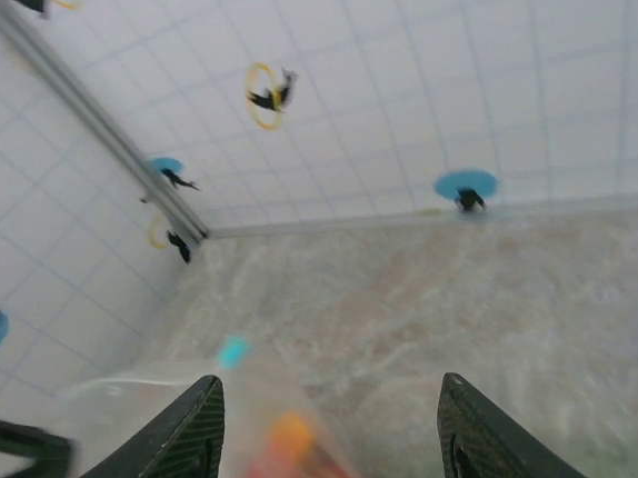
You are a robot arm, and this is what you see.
What's the z-distance of the surface at x=522, y=111 from the camera? No need to be exact. Answer in a sentence. -> I'd estimate 52 centimetres.
What's the z-distance of the surface at x=452, y=236 from the camera? No need to be exact. Answer in a sentence. -> I'd estimate 61 centimetres.
What's the z-distance of the surface at x=494, y=197 from the camera? No need to be exact. Answer in a sentence. -> I'd estimate 63 centimetres.
What's the z-distance of the surface at x=432, y=375 from the camera? No need to be exact. Answer in a sentence. -> I'd estimate 49 centimetres.
